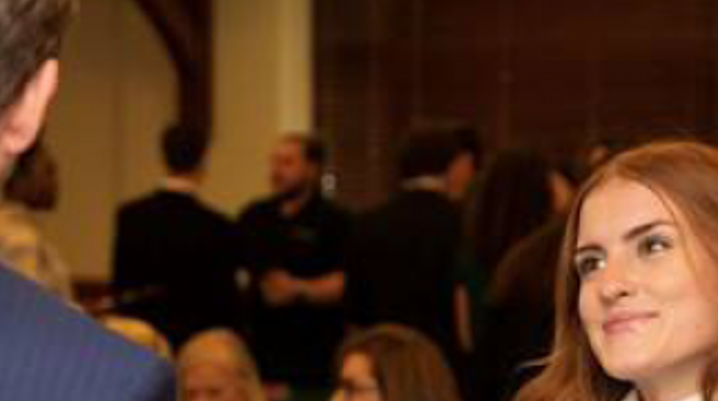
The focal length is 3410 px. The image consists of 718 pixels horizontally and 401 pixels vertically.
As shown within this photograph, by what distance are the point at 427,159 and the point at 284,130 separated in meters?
5.36

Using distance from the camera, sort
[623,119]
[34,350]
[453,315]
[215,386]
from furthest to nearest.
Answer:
[623,119] → [453,315] → [215,386] → [34,350]

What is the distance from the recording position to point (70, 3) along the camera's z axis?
227cm

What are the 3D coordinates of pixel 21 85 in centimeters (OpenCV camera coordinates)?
(-22, -7, 222)

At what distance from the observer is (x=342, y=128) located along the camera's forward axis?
1562 centimetres

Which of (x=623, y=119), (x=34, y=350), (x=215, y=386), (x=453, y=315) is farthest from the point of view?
(x=623, y=119)

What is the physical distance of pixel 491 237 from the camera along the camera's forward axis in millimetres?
8826

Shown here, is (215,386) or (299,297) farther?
(299,297)

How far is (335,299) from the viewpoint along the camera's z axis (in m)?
11.0

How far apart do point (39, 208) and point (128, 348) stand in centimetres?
713

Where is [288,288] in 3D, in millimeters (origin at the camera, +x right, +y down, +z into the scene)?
(-227, 285, 11033)

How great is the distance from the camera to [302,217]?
11.2 m

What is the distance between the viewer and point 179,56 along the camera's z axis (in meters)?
15.6

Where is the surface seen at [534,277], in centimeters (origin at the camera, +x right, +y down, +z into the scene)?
(37, 16, 720)

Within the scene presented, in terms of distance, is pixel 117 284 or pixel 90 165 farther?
pixel 90 165

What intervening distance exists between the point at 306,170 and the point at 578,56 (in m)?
3.48

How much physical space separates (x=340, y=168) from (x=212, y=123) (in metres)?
0.62

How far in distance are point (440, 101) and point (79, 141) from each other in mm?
2111

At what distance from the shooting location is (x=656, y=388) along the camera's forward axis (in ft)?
11.2

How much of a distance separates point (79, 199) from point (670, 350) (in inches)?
527

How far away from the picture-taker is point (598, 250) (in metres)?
3.48

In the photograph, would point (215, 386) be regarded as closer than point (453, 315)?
Yes

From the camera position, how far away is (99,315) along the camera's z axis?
33.1 ft
